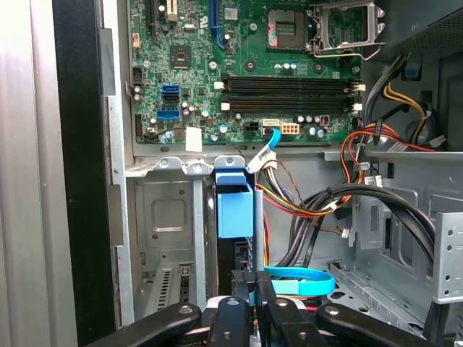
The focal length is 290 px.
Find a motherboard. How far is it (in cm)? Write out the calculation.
Pixel: (228, 69)
Edge pixels: (132, 71), (359, 71)
Size in the image = 359 - 132 = 227 px
Real size ≈ 24.7 cm
Distance from the camera = focal length × real size / size in the image = 290 × 24.7 / 227 = 31.6 cm
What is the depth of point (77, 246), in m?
0.14
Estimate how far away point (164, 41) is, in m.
0.29
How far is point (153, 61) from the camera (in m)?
0.29
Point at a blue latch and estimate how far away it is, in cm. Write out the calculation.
Pixel: (235, 193)
Edge pixels: (234, 169), (236, 237)
Size in the image = √((236 - 234)² + (237 - 169)²) = 68 px
Real size ≈ 4.0 cm
Distance from the camera = focal length × real size / size in the image = 290 × 4.0 / 68 = 17.1 cm
